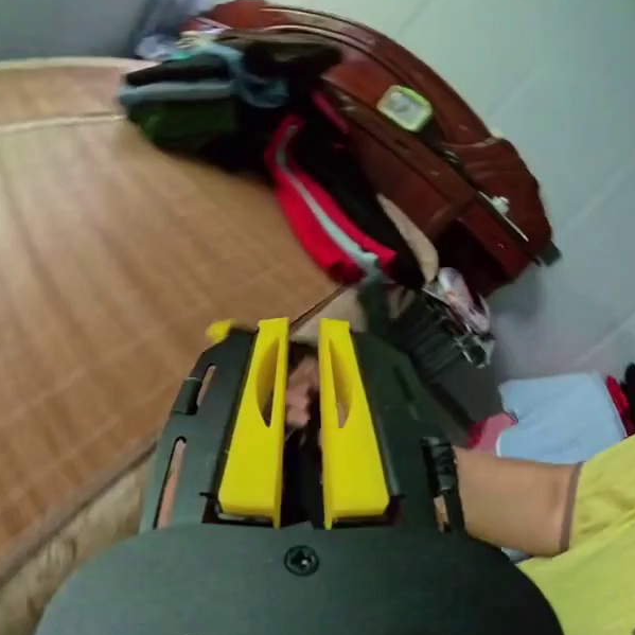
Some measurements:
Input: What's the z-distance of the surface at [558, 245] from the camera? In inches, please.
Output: 47.1 inches
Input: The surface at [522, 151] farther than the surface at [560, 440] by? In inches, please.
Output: 11.9 inches
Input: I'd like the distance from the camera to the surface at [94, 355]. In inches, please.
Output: 13.4 inches
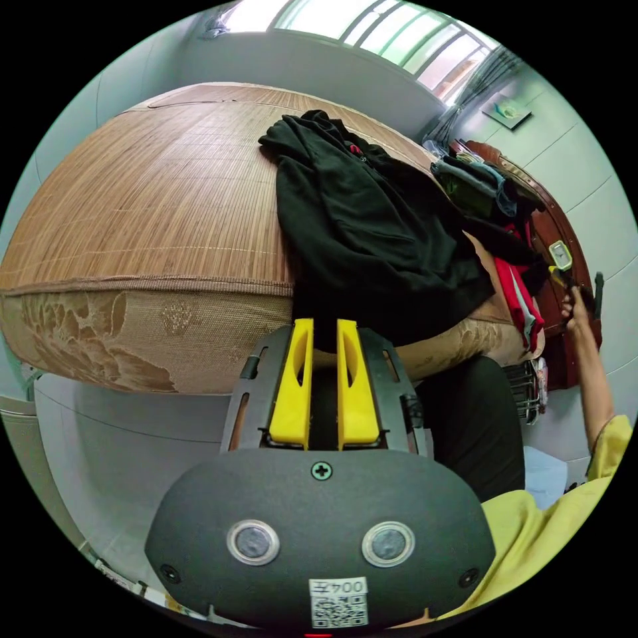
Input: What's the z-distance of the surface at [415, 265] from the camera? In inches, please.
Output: 11.2 inches
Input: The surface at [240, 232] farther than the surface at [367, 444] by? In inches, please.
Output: 5.9 inches
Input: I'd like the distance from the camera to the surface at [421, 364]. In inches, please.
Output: 12.7 inches
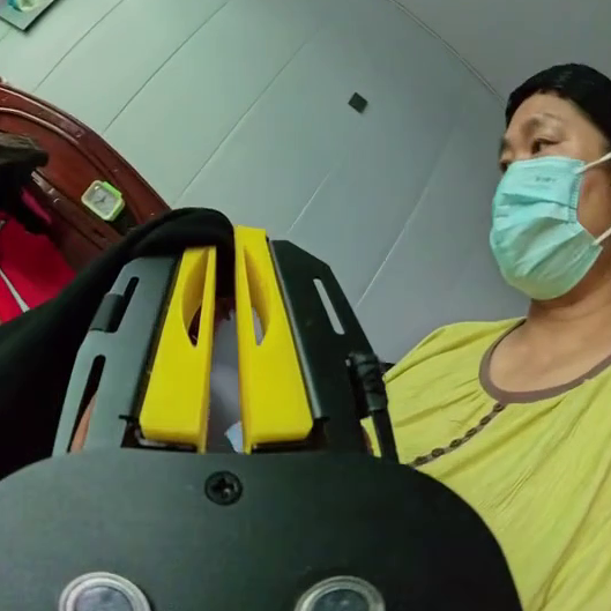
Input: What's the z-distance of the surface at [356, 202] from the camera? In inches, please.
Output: 84.7 inches
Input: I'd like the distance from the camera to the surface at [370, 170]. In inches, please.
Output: 85.0 inches
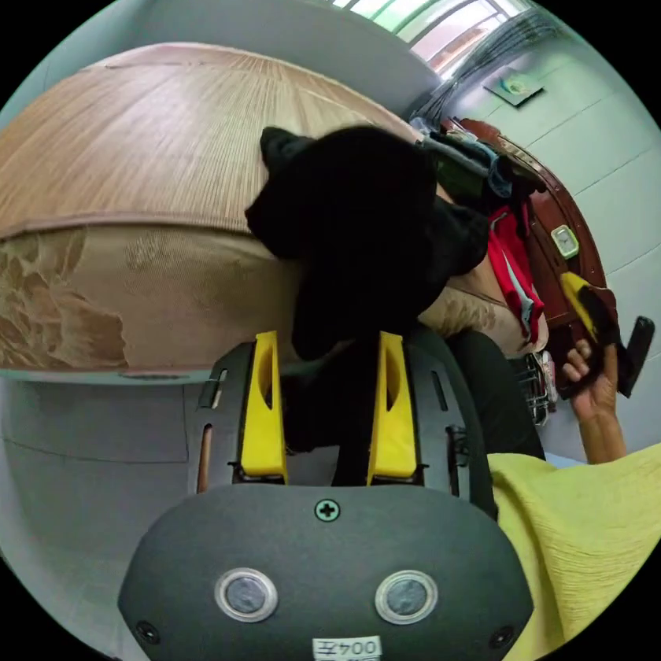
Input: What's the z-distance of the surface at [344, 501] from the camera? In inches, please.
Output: 1.8 inches
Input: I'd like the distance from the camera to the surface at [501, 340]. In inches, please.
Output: 27.4 inches
